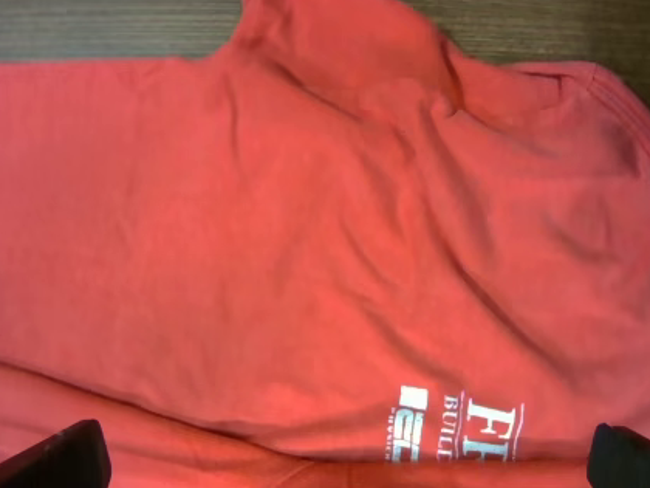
My fingers vs the red garment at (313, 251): how far apart, left to right?

1 inch to the left

By how much should the gripper move forward to bring its tips level with the red garment?

about 7 inches

